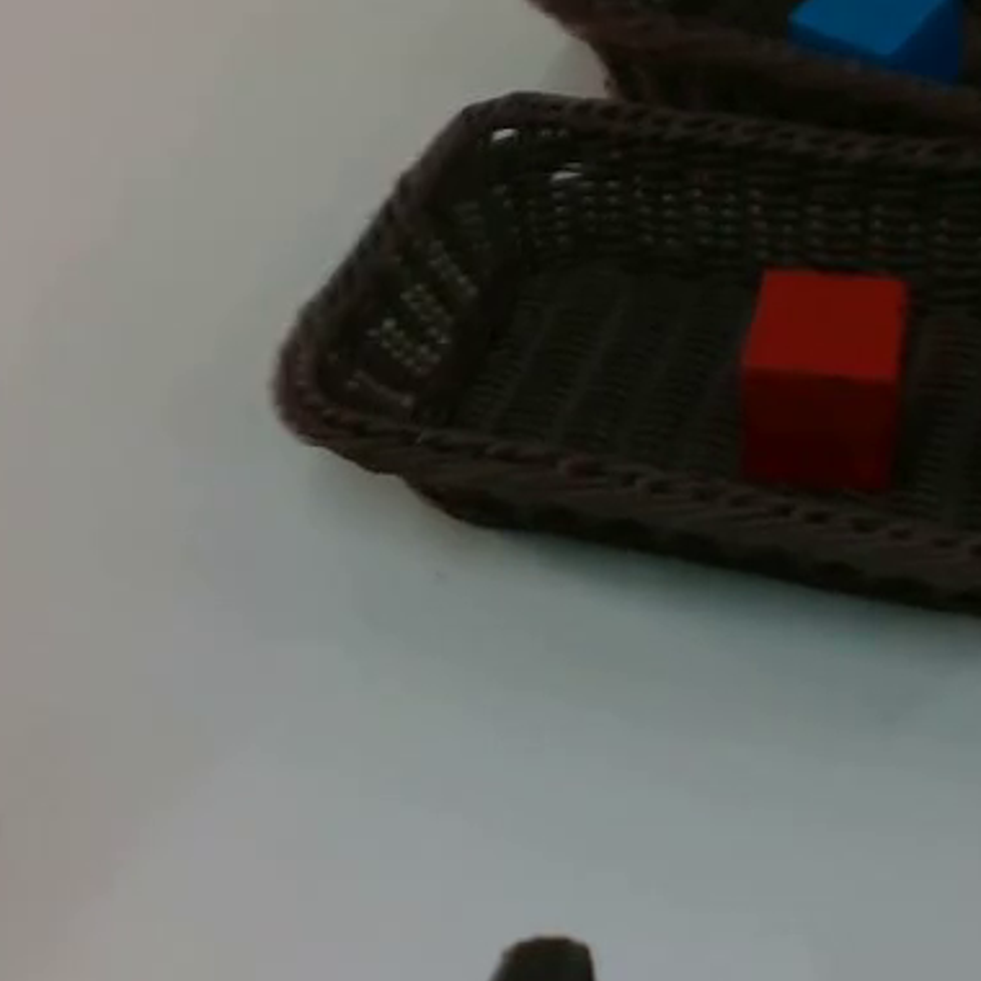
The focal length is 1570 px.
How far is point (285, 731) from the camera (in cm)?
49.2
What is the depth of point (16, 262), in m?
0.664
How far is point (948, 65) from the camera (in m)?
0.638
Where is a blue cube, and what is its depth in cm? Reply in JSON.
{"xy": [889, 14], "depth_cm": 61.0}
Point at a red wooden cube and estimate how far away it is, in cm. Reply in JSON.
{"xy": [827, 336], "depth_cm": 49.8}
